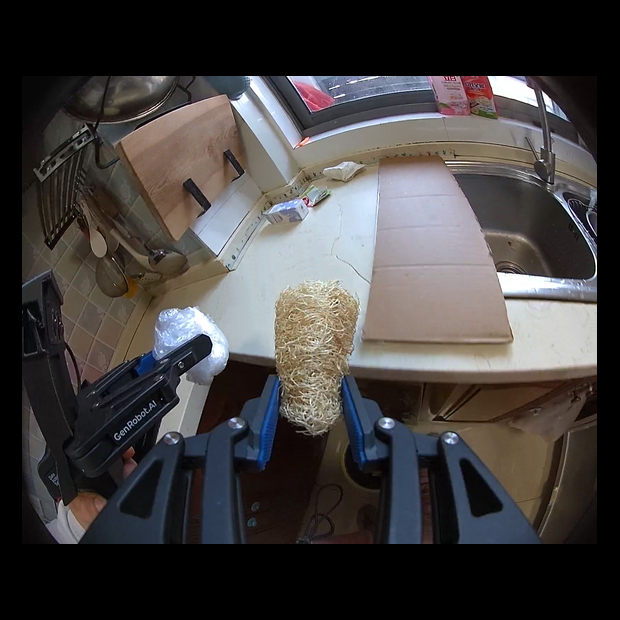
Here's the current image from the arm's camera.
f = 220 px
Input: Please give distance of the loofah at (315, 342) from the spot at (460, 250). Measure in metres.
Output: 0.235 meters
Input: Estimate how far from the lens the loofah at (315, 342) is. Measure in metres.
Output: 0.109 meters
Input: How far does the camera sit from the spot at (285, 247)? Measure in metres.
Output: 0.400 meters
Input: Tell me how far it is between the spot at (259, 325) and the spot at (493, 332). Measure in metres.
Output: 0.297 meters
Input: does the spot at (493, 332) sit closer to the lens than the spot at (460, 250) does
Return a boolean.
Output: True
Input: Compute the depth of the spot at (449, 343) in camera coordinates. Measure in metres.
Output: 0.182 meters
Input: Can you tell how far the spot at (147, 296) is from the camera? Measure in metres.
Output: 0.681 meters
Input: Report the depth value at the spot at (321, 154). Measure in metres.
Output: 0.483 meters
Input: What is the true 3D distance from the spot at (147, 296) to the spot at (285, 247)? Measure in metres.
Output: 0.646 meters
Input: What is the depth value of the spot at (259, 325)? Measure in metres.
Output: 0.318 meters
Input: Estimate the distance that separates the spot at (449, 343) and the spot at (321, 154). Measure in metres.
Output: 0.583 meters
